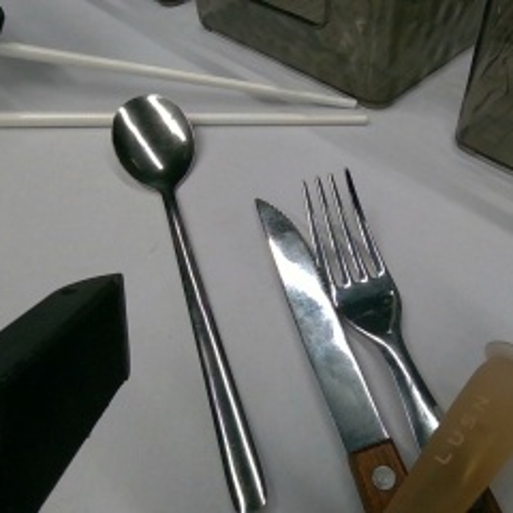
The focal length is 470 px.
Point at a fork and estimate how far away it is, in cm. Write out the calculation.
Location: (364, 293)
Edge pixels: (347, 321), (398, 300)
Apparent span = √((398 - 347)² + (321 - 300)²) = 55 px
Real span ≈ 1.9 cm
Distance from the camera = focal length × real span / apparent span = 470 × 1.9 / 55 = 16.2 cm
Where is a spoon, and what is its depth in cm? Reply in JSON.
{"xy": [152, 129], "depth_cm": 20.9}
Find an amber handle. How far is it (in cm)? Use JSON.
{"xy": [377, 464], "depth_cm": 12.2}
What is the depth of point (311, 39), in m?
0.23
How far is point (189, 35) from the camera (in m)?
0.29
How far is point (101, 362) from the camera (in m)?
0.08
